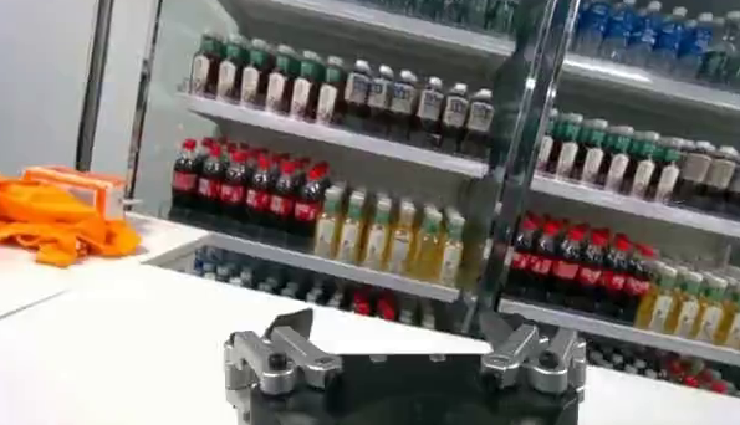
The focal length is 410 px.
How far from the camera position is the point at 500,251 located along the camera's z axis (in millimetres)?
1052

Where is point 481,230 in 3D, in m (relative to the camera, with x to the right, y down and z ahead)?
(0.299, 0.048, 1.089)

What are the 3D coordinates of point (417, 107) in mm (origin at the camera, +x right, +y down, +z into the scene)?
(136, -301, 1178)

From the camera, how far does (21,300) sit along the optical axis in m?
0.466

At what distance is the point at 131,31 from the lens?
68.57 inches

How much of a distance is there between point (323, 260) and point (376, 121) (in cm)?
42.1

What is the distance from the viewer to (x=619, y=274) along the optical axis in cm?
115.5

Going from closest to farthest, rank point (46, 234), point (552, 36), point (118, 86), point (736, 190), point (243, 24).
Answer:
point (46, 234) < point (552, 36) < point (736, 190) < point (243, 24) < point (118, 86)

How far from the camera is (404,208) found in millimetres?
1173

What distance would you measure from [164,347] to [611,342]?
143.4 centimetres

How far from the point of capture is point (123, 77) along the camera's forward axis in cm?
175.5

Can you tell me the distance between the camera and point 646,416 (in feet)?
1.720

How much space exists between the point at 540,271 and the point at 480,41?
667 mm

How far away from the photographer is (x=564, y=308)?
1164mm

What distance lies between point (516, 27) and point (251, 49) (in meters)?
0.748

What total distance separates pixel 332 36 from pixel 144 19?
94.2 cm

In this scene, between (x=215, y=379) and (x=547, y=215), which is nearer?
(x=215, y=379)

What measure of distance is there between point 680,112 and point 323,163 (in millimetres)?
1143

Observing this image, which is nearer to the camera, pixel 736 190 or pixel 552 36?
pixel 552 36

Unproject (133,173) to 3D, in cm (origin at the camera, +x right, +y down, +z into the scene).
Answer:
(-60.6, -10.1, 105.8)

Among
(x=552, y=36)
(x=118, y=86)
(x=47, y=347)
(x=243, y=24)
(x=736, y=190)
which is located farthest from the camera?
(x=118, y=86)

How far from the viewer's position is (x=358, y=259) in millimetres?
1181

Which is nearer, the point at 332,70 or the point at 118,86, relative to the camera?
the point at 332,70
